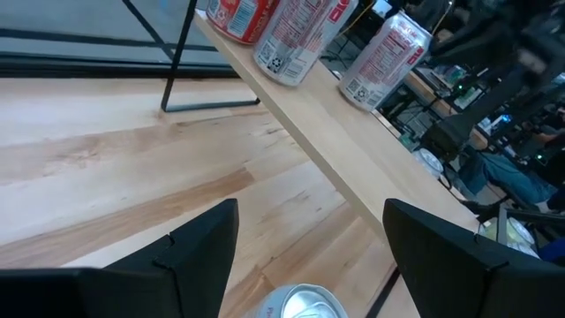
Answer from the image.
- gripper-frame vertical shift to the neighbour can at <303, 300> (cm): 9.0 down
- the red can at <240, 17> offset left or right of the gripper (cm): 5.6 left
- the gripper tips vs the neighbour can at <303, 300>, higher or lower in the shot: higher
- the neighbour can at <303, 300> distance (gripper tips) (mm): 100
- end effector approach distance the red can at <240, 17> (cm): 22.3
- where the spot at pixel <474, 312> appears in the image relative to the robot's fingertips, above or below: below
